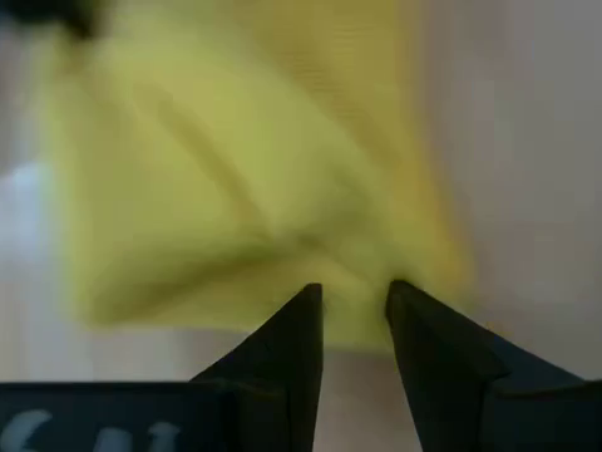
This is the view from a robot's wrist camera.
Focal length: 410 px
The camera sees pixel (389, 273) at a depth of 10.7 centimetres.
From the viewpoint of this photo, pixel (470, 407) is 6.0 centimetres away.
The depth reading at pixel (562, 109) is 9.1 centimetres.
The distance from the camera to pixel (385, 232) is 10.8 centimetres.
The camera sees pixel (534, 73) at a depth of 9.5 centimetres.
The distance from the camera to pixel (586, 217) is 8.8 centimetres.
